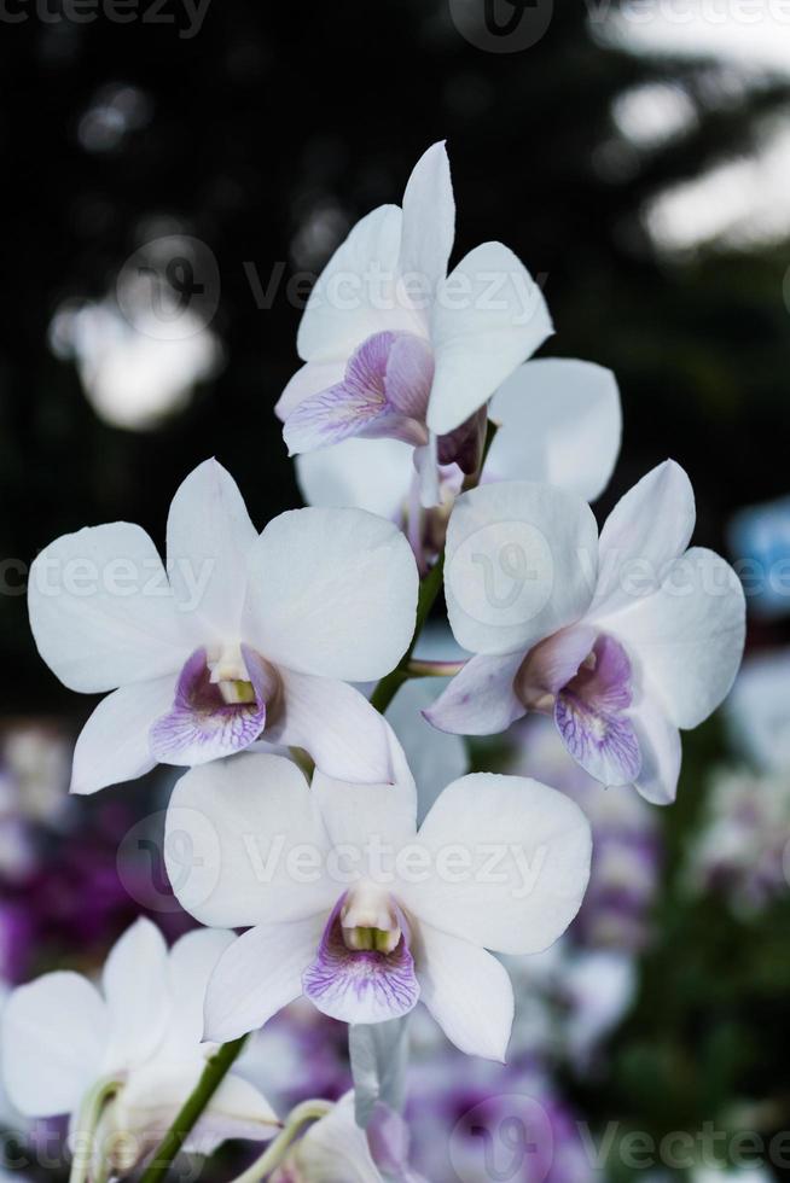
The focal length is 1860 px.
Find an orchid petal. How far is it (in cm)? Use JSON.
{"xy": [481, 332], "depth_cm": 28.6}
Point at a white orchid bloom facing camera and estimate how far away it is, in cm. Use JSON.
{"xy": [376, 893], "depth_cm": 30.6}
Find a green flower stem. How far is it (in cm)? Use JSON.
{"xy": [427, 605], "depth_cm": 31.5}
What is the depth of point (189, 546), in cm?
29.8
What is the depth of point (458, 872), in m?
0.301
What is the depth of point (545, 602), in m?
0.294
